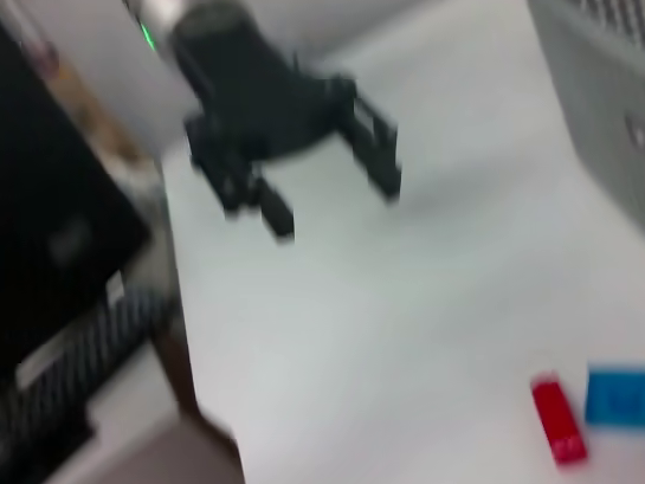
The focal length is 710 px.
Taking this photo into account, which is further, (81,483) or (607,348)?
(81,483)

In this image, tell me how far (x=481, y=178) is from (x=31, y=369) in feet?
2.12

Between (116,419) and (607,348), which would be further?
(116,419)

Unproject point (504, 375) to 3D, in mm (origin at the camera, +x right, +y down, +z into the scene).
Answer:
(103, 75, 402)

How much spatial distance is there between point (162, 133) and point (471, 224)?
463 millimetres

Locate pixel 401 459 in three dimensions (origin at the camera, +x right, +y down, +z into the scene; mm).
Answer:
(44, 120, 394)

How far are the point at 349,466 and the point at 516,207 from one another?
20.9cm

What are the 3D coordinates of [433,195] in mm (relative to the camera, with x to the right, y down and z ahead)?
(83, -35, 537)

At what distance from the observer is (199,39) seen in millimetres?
434

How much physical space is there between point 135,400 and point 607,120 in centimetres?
66.1

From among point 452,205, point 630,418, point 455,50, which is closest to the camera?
point 630,418

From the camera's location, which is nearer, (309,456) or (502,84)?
(309,456)

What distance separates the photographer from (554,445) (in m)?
0.35

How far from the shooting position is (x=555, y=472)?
0.35 metres

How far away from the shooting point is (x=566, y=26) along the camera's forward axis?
0.34 meters

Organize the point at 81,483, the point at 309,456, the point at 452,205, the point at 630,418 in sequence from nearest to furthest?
the point at 630,418 → the point at 309,456 → the point at 452,205 → the point at 81,483

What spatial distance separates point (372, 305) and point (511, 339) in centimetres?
10.4

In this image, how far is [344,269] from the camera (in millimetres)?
525

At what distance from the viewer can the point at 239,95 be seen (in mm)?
416

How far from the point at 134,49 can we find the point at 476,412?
0.56 metres

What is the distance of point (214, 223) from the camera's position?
64.4 centimetres

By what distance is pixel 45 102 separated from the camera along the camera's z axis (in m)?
0.73

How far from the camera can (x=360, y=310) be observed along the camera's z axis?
489 mm
